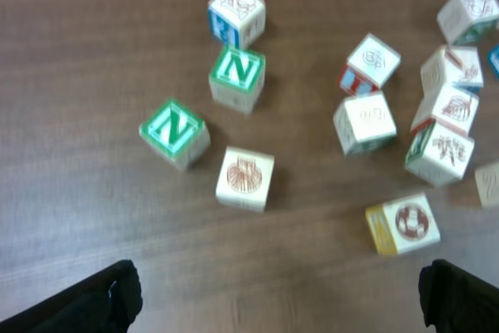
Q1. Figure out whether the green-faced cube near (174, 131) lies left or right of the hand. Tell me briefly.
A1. Left, no doubt.

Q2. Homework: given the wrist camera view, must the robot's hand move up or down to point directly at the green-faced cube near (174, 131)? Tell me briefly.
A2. Head up to aim at the green-faced cube near (174, 131).

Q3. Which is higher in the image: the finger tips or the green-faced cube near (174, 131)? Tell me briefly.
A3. The green-faced cube near (174, 131) is higher in the image.

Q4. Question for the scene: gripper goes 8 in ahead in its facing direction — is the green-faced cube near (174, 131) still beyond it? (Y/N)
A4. N.

